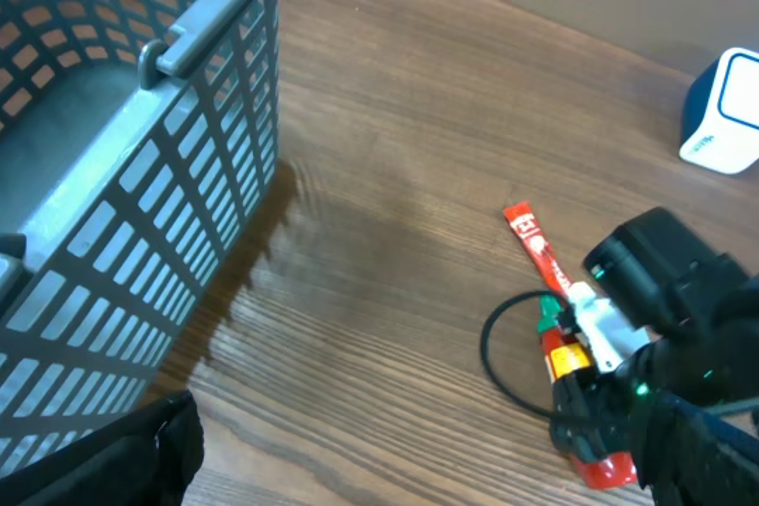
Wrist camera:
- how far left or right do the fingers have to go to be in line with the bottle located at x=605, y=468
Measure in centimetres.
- Right by 14.8 centimeters.
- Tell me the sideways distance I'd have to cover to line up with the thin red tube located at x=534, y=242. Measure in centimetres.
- Right by 11.9 centimeters.
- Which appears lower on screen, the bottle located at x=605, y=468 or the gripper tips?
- The bottle located at x=605, y=468.
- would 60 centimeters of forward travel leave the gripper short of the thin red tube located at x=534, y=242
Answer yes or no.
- No.
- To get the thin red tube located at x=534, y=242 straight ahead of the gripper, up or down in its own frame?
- Down.
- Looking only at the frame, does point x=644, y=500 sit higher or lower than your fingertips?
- Lower.
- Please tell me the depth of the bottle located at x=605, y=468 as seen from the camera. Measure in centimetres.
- 36.9 centimeters.
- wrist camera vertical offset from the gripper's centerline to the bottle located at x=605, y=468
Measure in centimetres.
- Down by 24.7 centimeters.
